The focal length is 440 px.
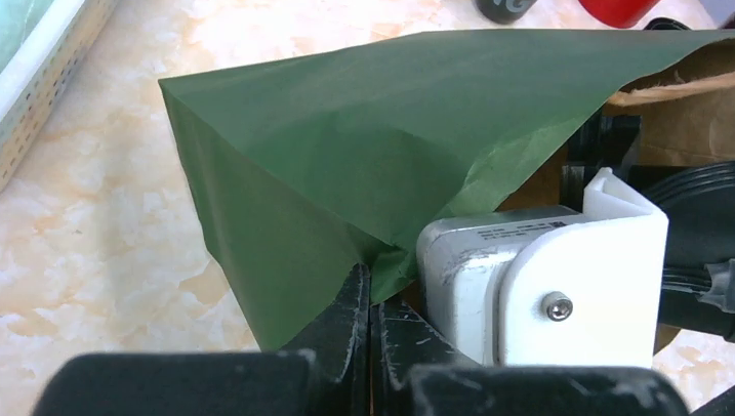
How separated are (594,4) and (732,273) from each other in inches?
22.52

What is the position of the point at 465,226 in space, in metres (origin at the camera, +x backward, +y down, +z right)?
(-0.109, 0.005, 0.024)

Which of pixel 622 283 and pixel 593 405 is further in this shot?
pixel 622 283

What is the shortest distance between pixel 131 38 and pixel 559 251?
1.414 feet

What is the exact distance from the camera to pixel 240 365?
3.3cm

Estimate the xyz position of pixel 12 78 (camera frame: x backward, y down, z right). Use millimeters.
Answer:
(-248, -72, -198)

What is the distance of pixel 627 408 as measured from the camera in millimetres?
31

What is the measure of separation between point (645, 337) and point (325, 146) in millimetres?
118

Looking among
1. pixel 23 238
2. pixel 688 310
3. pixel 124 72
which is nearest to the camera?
pixel 688 310

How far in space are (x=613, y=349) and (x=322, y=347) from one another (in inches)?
2.23

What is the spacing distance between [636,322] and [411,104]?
108 mm

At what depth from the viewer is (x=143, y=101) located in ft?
1.233

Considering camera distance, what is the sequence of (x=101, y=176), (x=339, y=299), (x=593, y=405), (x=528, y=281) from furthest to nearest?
1. (x=101, y=176)
2. (x=339, y=299)
3. (x=528, y=281)
4. (x=593, y=405)

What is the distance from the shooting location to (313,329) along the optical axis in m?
0.092

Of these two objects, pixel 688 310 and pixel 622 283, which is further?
pixel 688 310

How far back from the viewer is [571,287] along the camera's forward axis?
0.081 m

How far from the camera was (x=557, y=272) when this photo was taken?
81 mm

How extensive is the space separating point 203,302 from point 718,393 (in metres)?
0.472

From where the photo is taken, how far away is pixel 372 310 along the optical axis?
0.108m

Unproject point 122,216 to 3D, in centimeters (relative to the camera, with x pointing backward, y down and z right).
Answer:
(-33.5, 0.7, -18.5)

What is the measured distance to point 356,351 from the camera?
0.081 m

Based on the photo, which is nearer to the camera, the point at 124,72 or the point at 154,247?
the point at 154,247

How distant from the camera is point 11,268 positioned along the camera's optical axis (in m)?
0.302
